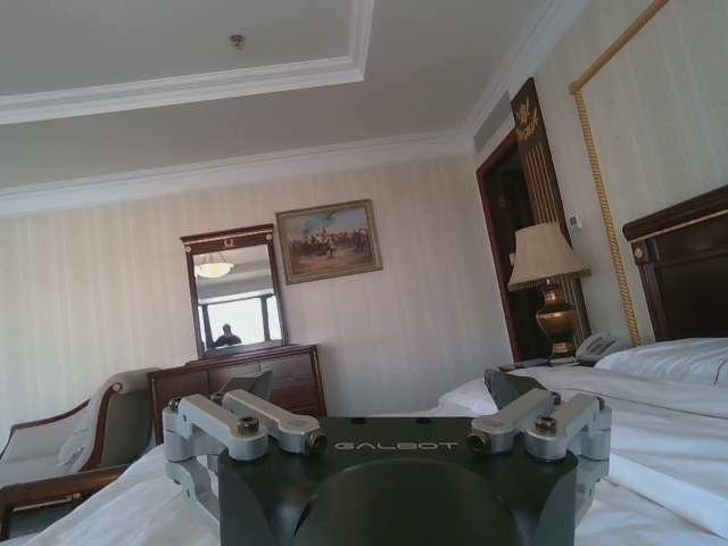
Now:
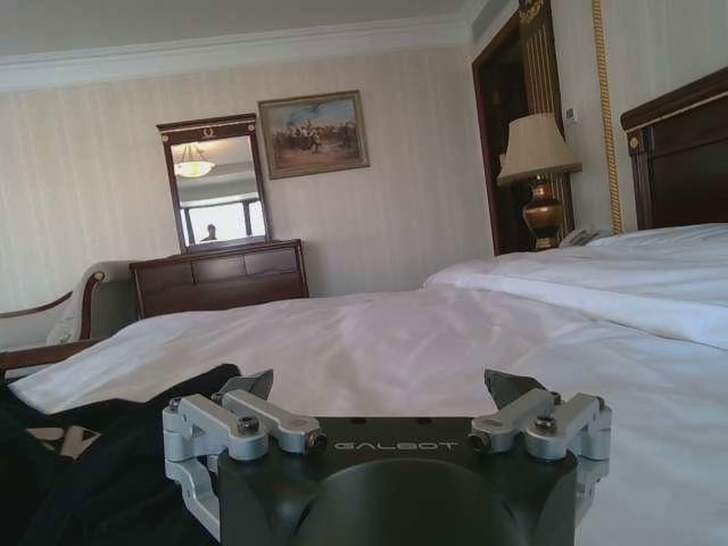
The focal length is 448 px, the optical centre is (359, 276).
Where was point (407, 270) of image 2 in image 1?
[424, 371]
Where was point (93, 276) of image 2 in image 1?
[111, 388]
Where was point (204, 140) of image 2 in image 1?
[224, 249]
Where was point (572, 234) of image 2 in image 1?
[589, 340]
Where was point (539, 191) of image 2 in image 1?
[551, 296]
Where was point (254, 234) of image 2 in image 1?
[271, 337]
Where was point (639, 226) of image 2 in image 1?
[656, 335]
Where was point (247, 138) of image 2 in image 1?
[265, 246]
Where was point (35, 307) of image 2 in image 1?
[51, 417]
